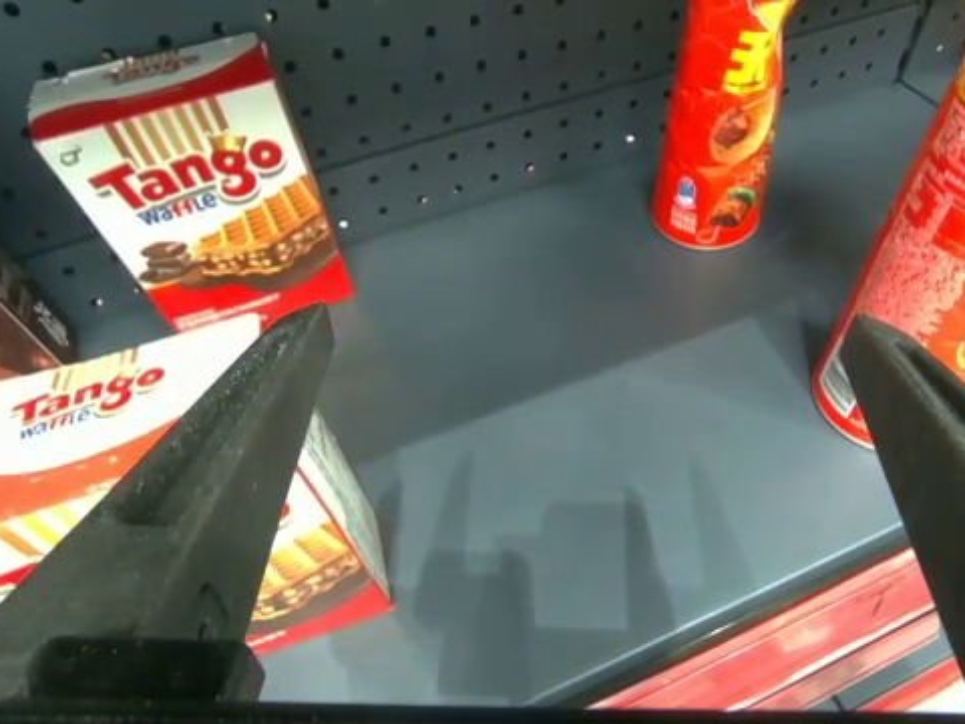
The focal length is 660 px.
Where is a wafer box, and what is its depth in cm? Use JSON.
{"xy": [161, 129], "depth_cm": 27.7}
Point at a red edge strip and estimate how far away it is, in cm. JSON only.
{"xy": [823, 644], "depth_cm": 28.6}
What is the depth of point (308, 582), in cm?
22.7
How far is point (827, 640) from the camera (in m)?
0.287
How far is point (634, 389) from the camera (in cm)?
34.1
